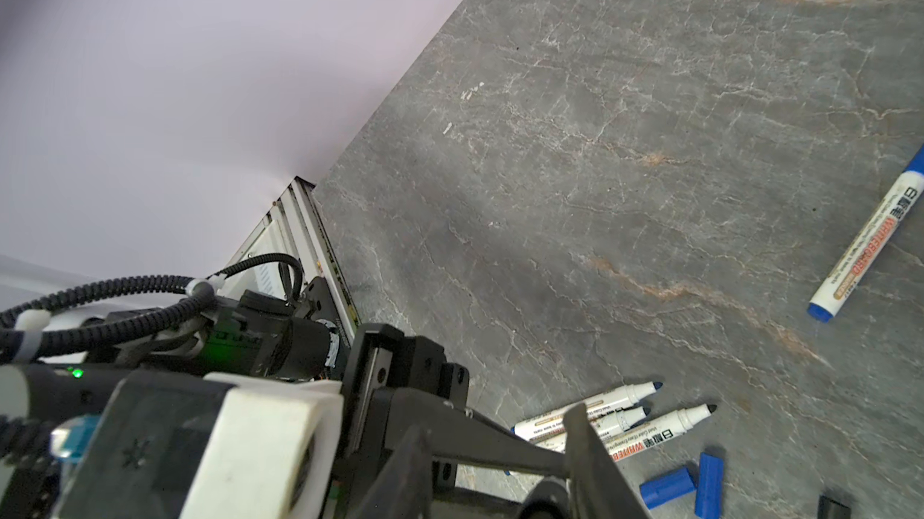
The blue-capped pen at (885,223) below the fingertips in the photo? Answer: no
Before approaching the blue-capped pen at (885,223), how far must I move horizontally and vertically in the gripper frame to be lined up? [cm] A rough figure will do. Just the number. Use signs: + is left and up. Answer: [-24, -3]
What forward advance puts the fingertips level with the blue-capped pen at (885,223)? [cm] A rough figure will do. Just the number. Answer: 16
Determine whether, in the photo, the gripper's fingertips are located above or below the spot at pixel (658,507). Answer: above
